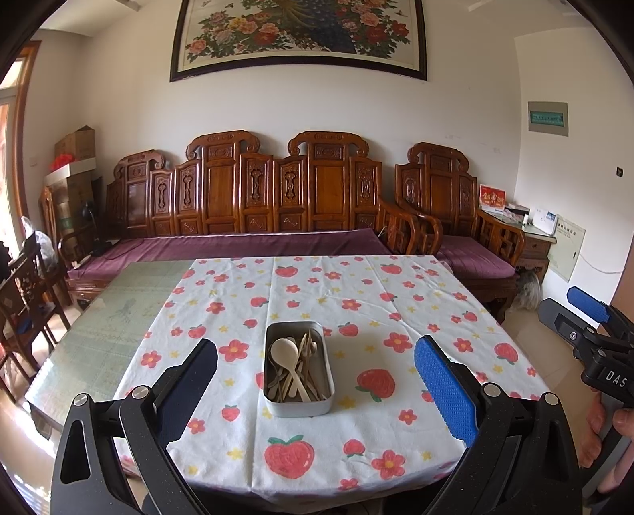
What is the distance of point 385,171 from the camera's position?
157.6 centimetres

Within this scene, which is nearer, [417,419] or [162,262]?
[417,419]

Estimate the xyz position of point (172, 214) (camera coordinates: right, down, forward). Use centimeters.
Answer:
(-100.5, -31.1, 148.5)

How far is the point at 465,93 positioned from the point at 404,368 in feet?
6.56

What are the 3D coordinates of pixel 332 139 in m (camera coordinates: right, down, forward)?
(0.097, -0.754, 1.451)

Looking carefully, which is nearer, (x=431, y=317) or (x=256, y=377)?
(x=256, y=377)

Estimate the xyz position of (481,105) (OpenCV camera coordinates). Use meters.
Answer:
(1.307, -1.238, 1.366)

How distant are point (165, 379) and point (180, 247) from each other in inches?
57.43

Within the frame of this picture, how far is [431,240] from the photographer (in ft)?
3.81

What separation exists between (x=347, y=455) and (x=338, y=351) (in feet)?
0.82

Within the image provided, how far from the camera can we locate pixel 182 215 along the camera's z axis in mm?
1495

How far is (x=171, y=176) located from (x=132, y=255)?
610mm

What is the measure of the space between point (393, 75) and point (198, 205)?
160.8 centimetres

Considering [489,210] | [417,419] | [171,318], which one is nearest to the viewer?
[417,419]

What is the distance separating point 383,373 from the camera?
46.1 centimetres

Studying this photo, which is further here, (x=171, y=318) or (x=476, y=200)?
(x=476, y=200)

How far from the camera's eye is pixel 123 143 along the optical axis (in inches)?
52.07

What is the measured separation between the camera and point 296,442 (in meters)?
0.32

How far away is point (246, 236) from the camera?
146.7cm

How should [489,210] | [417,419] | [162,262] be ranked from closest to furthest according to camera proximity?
[417,419] < [162,262] < [489,210]

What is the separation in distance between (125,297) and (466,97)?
238.3 cm

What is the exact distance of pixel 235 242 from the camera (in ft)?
4.51

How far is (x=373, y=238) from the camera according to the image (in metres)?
1.46
